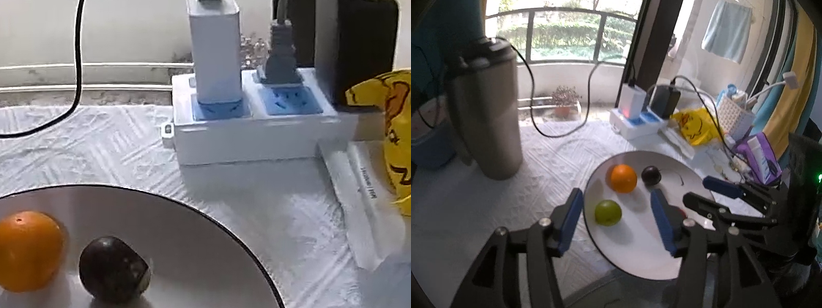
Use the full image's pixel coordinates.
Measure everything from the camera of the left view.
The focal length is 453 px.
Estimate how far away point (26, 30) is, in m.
1.75
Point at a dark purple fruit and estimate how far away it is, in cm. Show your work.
Pixel: (112, 269)
Opposite edges: (85, 247), (139, 298)
Apparent size = sqrt((139 - 85)^2 + (298 - 247)^2) = 74 px
Actual size: about 2.9 cm
Depth = focal length * actual size / apparent size = 453 * 2.9 / 74 = 17.8 cm
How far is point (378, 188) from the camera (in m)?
0.20
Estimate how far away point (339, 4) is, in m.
0.20
